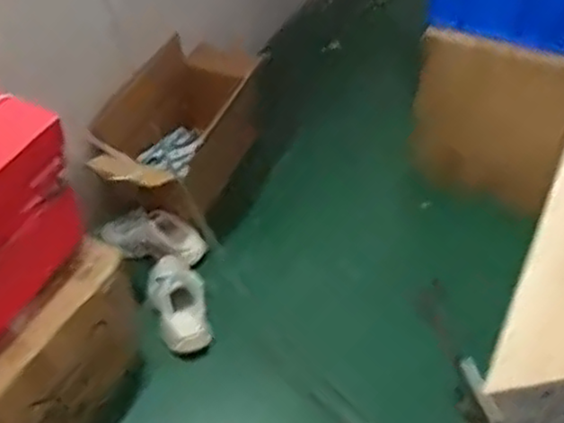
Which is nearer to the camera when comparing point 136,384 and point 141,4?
point 136,384

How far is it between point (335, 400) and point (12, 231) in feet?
2.24

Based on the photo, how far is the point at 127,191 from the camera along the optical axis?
148.7 cm

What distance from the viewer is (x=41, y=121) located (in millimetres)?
1044

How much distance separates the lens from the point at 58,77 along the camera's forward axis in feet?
4.86

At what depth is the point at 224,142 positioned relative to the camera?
67.34 inches

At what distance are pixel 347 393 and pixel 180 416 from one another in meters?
0.32

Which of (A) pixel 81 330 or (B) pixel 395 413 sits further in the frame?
(B) pixel 395 413

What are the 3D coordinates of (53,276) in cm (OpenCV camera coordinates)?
(-40.1, 11.4, 119.1)

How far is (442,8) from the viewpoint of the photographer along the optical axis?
1.51 m

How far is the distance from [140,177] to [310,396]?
57.5cm

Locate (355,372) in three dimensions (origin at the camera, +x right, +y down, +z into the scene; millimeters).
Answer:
(138, 310, 1381)

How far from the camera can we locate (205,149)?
1.67 metres

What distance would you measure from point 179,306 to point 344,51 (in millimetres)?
990

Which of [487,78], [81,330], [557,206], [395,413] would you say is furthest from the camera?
[487,78]

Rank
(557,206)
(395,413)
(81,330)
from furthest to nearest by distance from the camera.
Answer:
(395,413)
(81,330)
(557,206)

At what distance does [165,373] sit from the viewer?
137.2 cm

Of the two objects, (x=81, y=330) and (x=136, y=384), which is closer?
(x=81, y=330)

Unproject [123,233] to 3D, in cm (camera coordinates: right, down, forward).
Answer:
(-35.4, 5.0, 153.3)

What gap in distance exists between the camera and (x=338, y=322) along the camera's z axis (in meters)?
1.42

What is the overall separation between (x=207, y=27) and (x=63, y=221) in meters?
0.79

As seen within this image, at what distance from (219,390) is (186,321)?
15.1cm

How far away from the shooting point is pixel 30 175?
109.6cm
